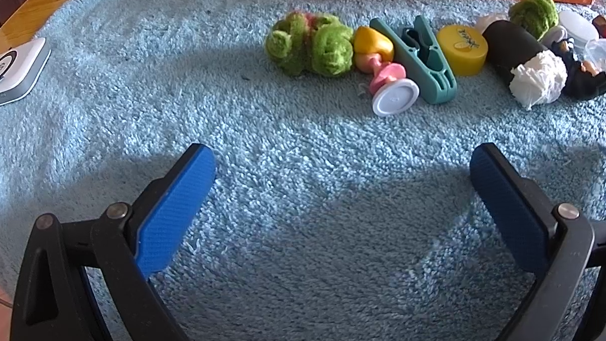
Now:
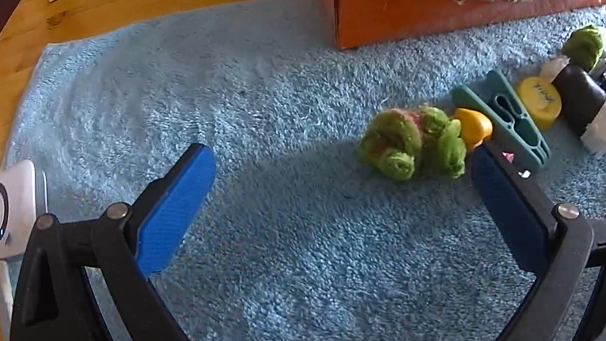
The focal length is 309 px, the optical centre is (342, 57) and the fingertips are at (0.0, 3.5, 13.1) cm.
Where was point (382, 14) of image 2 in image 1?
out of view
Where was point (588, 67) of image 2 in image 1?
[535, 32]
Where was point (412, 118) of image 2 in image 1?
[305, 15]
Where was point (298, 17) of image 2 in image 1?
out of view
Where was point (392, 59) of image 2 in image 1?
[332, 4]
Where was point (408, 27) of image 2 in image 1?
out of view
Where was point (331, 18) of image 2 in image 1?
out of view
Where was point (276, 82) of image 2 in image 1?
[235, 8]
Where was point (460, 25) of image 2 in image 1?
out of view
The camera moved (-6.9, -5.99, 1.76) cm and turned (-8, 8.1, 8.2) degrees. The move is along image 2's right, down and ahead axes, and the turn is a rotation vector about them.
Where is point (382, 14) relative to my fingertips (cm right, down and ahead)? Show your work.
Same point in image 1: out of view, so can't triangulate
Depth ≈ 15.6 cm
Right of the camera = (x - centre x) × depth / focal length = (382 - 342) × 15.6 / 309 = 2.0 cm
Down from the camera = (y - centre y) × depth / focal length = (14 - 57) × 15.6 / 309 = -2.2 cm
From the fingertips = (right, down, depth) - fingertips = (2.0, -2.2, 15.6) - (0.0, 3.5, 13.1) = (2.0, -5.7, 2.5) cm
Between the fingers? no
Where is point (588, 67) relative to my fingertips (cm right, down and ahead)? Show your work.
Same point in image 1: (535, 32)
Lens distortion: too large to triangulate
Depth ≈ 15.2 cm
Right of the camera ≈ 15.7 cm
Down from the camera ≈ 0.6 cm
From the fingertips = (right, down, depth) - fingertips = (15.7, 0.6, 15.2) - (0.0, 3.5, 13.1) = (15.7, -2.9, 2.1) cm
Between the fingers? no
